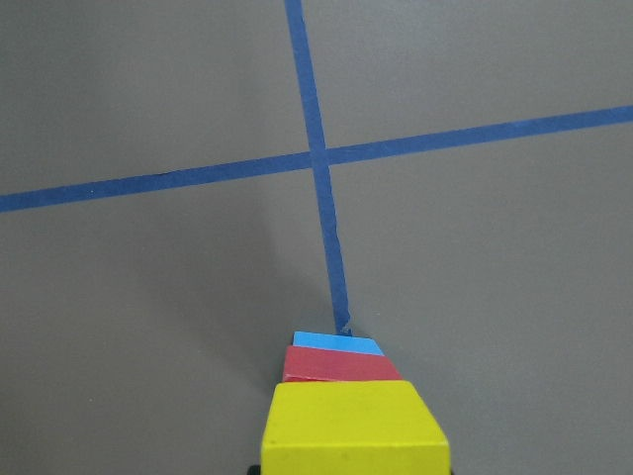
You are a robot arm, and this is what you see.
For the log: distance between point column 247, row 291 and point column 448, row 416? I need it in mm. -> 147
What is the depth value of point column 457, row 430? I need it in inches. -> 11
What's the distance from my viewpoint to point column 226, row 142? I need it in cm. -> 28
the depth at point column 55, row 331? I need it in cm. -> 27
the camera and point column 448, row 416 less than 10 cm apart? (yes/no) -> no
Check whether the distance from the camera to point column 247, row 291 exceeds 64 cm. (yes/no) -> no
